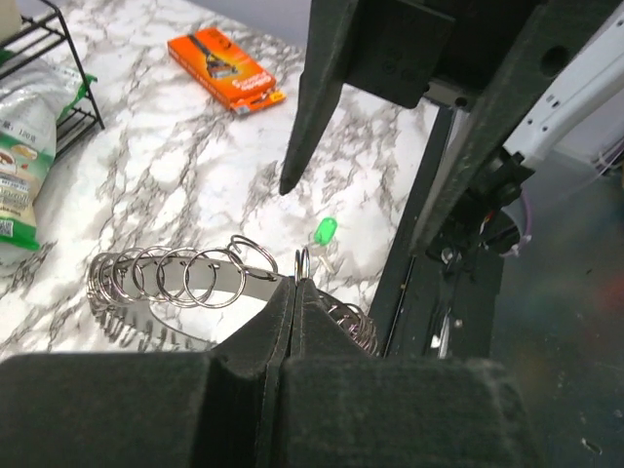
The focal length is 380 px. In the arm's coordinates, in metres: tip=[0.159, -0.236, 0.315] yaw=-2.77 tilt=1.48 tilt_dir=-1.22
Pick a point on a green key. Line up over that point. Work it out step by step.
Green key: at (324, 234)
Spot straight below the gripper: (257, 420)
Error right in the picture ~ 0.071 m
Error up in the picture ~ 0.232 m
Picture right, in the arm's axes = (cos(yaw), sin(yaw)) = (cos(-2.77), sin(-2.77)) = (-0.932, -0.363)
Picture up, in the arm's axes = (-sin(yaw), cos(yaw)) = (0.363, -0.932)
Move = error right * picture right + error up * picture up = 0.071 * (-0.932, -0.363) + 0.232 * (0.363, -0.932) = (0.018, -0.242) m
New position = tip + move = (0.159, -0.236) + (0.018, -0.242) = (0.177, -0.478) m
Distance to move = sqrt(0.018**2 + (-0.242)**2) = 0.243 m
Lined up before moving (within 0.02 m)? 0.243 >= 0.02, so no
